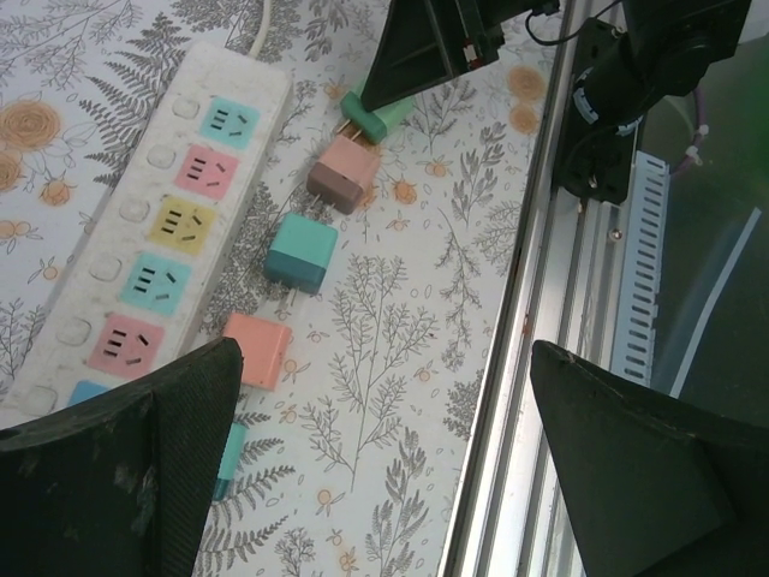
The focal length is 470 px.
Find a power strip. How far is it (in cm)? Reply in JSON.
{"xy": [132, 303], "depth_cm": 28.7}
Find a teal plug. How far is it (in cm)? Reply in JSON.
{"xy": [377, 123], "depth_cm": 36.3}
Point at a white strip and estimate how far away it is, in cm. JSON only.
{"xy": [725, 275], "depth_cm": 43.2}
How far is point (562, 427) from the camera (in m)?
0.12
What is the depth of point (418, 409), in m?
0.34
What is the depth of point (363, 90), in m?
0.35
